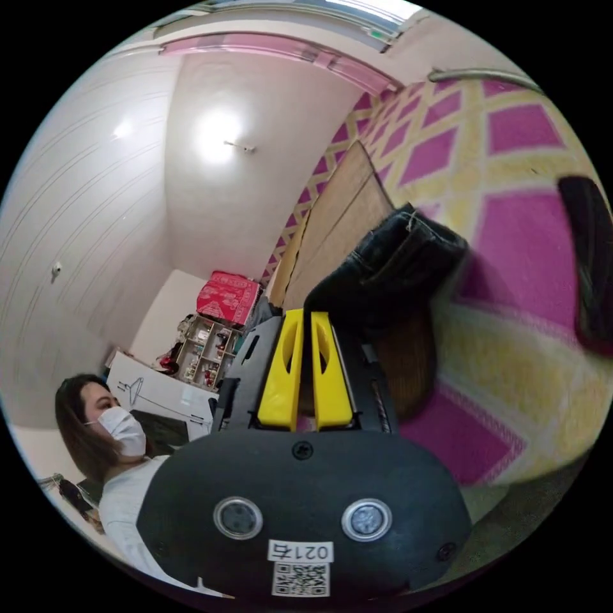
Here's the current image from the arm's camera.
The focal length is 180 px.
How much depth separates the point at (433, 196) from the point at (361, 201), in m? Tell me briefly. -> Roughly 0.35 metres farther from the camera.
State how much farther from the camera the point at (227, 294) is than the point at (192, 219). In m, please. Tell me briefly. -> Roughly 0.96 metres.
From the camera's point of view, which is nearer: the point at (324, 178) or the point at (435, 193)? Tell me briefly. -> That's the point at (435, 193).
the depth at the point at (244, 176), in m? Tell me briefly. -> That's 1.90 metres.
